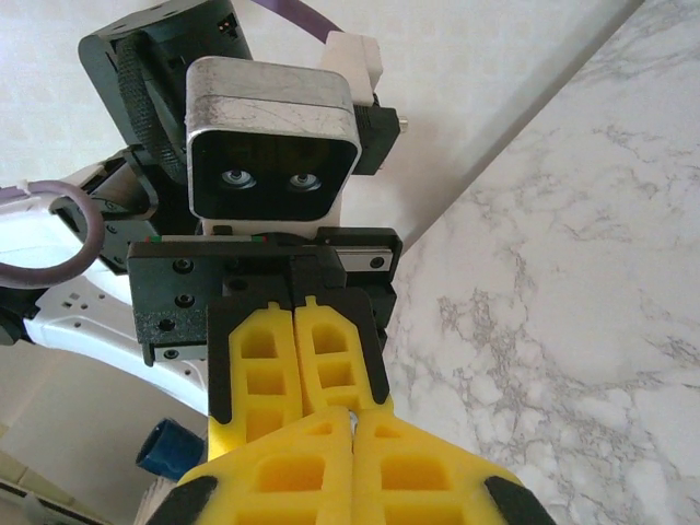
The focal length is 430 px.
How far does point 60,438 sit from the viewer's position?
1.70 m

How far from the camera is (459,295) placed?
49.0cm

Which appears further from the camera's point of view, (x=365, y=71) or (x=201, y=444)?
(x=201, y=444)

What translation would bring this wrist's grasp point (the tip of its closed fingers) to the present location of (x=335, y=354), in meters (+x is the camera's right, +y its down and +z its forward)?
(-0.005, -0.009, 0.037)

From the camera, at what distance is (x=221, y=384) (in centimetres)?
11.7

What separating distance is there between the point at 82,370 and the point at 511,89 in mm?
1702

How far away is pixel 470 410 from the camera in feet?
1.22

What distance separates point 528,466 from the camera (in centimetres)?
30.1

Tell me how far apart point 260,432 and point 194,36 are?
149 mm

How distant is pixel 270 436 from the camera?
7.7cm

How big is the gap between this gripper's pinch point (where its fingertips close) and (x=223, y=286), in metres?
0.07

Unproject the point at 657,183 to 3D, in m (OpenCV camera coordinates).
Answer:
(0.269, -0.072, 0.372)

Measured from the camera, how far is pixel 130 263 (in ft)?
0.44

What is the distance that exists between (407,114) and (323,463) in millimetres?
663

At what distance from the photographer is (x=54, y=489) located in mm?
2390

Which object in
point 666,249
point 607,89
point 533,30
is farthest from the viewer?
point 533,30

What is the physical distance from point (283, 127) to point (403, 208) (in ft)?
2.09

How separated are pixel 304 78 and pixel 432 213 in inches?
25.61

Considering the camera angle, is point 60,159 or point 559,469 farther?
point 60,159

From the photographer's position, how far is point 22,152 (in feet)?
1.96

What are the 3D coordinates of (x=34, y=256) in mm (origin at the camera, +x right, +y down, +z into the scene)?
(-218, -7, 295)

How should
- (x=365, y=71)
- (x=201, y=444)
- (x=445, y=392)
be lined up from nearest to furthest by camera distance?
(x=365, y=71) < (x=445, y=392) < (x=201, y=444)

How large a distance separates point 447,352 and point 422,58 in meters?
0.45

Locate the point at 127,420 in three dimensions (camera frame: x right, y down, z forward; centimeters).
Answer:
(-89.1, 61.9, 171.2)

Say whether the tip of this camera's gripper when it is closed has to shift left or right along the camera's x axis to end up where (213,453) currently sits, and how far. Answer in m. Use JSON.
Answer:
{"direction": "left", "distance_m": 0.036}

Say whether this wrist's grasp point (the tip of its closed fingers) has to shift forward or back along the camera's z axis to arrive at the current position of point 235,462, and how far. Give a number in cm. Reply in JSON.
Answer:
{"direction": "back", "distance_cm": 2.5}

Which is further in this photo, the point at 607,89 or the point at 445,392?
the point at 607,89
